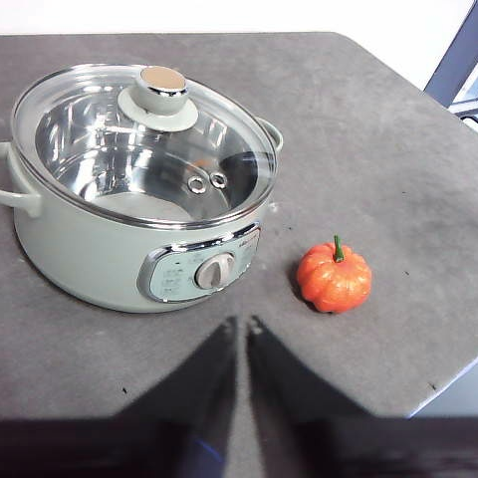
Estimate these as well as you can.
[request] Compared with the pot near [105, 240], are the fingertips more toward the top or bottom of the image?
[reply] bottom
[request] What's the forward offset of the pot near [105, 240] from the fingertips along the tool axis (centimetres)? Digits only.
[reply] 21.6
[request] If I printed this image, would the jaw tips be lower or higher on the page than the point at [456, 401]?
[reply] higher
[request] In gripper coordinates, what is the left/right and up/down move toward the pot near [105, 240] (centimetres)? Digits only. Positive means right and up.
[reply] [-10.7, -5.3]
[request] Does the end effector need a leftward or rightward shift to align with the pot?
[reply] left
